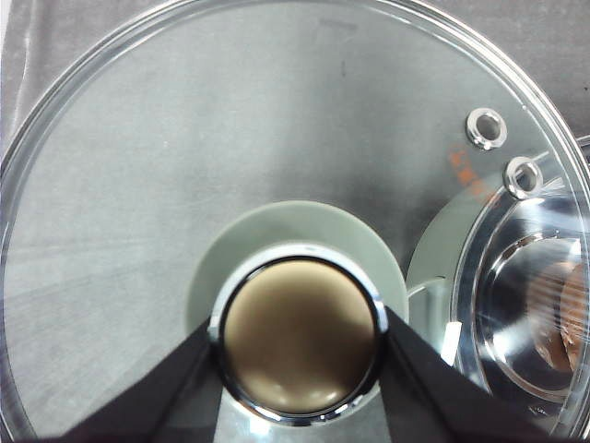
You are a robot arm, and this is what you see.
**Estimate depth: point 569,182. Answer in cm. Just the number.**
16.5

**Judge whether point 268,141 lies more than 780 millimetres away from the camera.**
No.

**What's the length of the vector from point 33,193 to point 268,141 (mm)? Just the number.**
237

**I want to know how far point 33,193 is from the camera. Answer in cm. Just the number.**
41.4

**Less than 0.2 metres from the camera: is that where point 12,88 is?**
No.

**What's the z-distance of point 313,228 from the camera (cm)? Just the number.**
12.6

